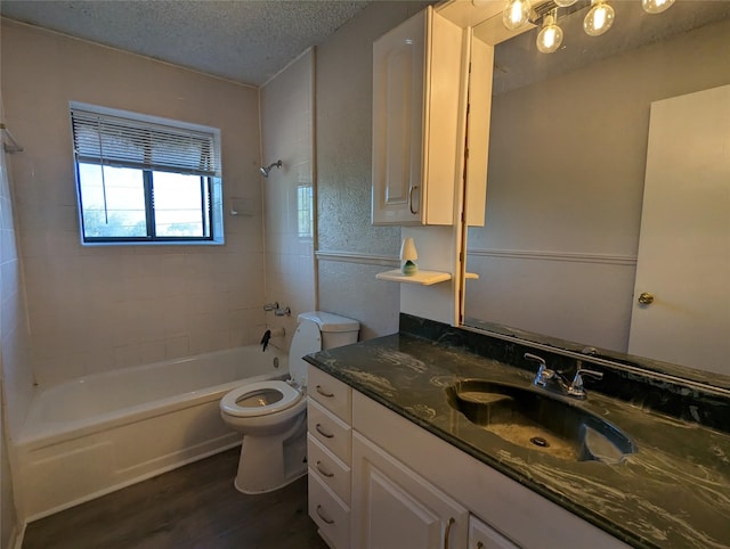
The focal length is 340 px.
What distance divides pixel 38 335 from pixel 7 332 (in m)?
0.59

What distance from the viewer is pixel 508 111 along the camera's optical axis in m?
1.29

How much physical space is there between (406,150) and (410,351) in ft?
2.68

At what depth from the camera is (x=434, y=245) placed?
4.94ft

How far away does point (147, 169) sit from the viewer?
2383 mm

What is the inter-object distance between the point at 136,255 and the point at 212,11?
1.56 metres

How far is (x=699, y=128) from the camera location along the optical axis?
2.91 ft

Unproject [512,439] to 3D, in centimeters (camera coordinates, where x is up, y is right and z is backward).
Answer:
(-50, 45, -104)

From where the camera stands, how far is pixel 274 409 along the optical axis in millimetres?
1773

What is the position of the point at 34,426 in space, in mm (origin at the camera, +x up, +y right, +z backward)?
(-752, -1630, -1699)

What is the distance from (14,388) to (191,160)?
172 cm

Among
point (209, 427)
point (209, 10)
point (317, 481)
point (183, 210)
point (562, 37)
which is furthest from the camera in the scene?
point (183, 210)

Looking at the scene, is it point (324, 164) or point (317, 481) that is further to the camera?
point (324, 164)

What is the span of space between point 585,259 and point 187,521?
79.4 inches

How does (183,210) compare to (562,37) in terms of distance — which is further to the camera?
(183,210)

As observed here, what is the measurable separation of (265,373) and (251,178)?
1563mm

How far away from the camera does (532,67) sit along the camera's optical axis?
125cm

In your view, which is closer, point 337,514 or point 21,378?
point 337,514

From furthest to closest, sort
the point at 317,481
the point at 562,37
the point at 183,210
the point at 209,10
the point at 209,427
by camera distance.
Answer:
1. the point at 183,210
2. the point at 209,427
3. the point at 209,10
4. the point at 317,481
5. the point at 562,37

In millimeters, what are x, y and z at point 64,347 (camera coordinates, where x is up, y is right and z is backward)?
(-461, -1883, -2156)

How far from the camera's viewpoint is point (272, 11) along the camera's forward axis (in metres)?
1.76

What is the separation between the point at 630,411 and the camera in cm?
96

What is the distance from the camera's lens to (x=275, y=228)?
8.91ft
